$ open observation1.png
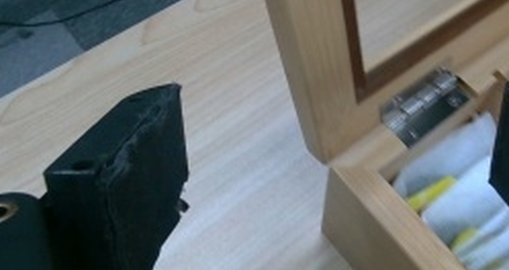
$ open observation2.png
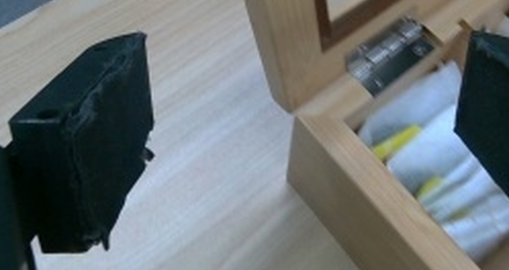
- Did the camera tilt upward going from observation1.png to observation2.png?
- No
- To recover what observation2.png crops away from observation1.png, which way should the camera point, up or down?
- Up
